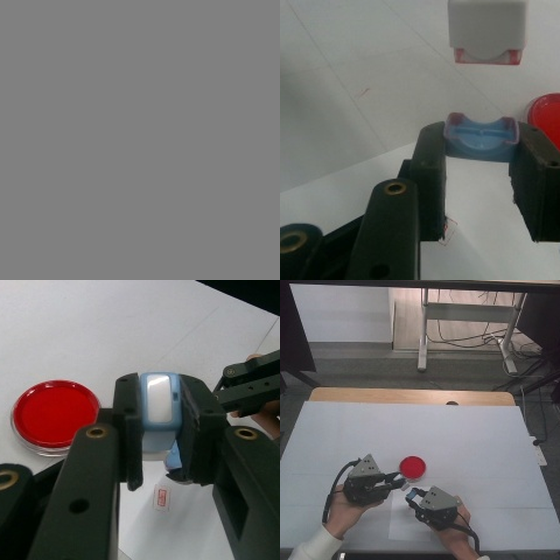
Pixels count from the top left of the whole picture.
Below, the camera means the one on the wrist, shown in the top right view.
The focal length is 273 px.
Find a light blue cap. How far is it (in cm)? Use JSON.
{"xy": [484, 138], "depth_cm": 8.4}
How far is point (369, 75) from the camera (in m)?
0.208
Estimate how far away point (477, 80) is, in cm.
22.8
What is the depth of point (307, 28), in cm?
23.8
